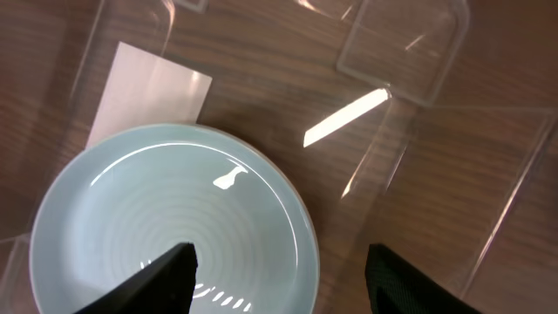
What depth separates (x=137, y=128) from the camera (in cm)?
17.9

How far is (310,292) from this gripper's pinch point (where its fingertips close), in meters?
0.108

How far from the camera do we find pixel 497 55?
0.640 feet

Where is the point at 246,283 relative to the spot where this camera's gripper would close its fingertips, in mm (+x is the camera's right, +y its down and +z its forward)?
(-21, 54, 100)

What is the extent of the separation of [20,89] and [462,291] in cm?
36.6

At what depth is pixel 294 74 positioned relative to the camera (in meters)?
0.201

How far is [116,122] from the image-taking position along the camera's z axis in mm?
209

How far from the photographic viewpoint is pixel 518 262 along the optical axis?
206 mm

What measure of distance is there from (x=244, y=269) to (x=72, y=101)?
178 millimetres

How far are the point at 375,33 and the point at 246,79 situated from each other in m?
0.096

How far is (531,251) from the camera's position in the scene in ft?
0.672

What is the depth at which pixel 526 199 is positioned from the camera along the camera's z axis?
202mm

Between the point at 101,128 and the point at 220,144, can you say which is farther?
the point at 101,128

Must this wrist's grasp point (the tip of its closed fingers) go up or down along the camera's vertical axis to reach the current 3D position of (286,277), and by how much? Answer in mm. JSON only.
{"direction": "down", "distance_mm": 48}

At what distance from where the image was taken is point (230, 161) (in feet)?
0.600

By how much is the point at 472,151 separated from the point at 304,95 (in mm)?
126

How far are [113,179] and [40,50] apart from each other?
0.380 feet

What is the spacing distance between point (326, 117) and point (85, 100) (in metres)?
0.180

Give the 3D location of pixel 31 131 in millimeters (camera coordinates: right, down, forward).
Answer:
(-187, -19, 214)

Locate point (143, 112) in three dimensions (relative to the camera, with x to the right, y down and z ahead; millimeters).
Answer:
(-98, -31, 207)

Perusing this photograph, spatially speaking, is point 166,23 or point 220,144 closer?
point 220,144

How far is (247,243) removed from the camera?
192mm

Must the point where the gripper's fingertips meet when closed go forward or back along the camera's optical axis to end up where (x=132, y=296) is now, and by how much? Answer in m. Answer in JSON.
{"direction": "back", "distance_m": 0.035}

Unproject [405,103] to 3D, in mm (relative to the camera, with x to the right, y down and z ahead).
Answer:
(92, -37, 199)
